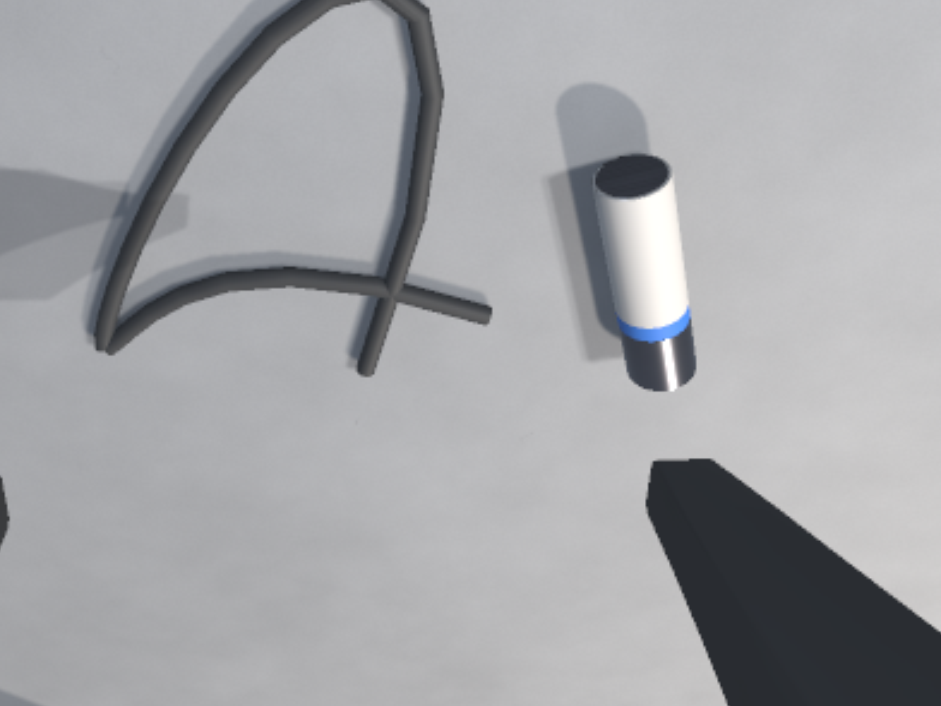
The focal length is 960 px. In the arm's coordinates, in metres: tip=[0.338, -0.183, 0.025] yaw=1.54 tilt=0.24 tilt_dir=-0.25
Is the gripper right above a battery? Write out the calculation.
Battery: pixel (646, 270)
Going straight down, the gripper lands at: (350, 70)
Gap right in the image ≈ 0.071 m
Gap up in the image ≈ -0.042 m
Image right, in the arm's axes = (cos(yaw), sin(yaw)) = (cos(1.54), sin(1.54)) = (0.031, 1.000)
Image up, in the arm's axes = (-sin(yaw), cos(yaw)) = (-1.000, 0.031)
Move = gap right * image right + gap up * image up = 0.071 * (0.031, 1.000) + (-0.042) * (-1.000, 0.031) = (0.044, 0.070) m
New position = tip + move = (0.338, -0.183) + (0.044, 0.070) = (0.382, -0.113) m
Distance to move = sqrt(0.044^2 + 0.070^2) = 0.083 m
Lined up (within 0.02 m)? 0.083 >= 0.02, so no
